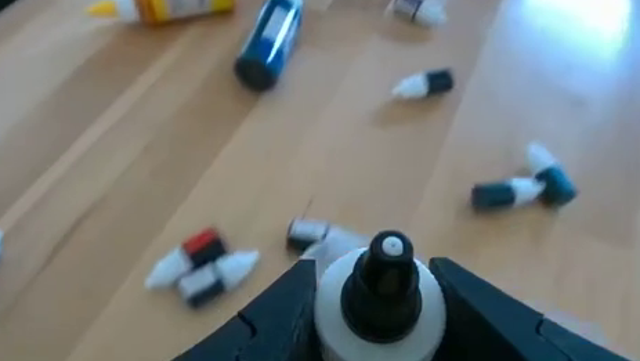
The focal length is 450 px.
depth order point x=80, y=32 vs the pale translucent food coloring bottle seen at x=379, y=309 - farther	Point x=80, y=32
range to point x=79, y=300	10.0 in
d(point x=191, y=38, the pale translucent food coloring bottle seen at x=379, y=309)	13.9 in
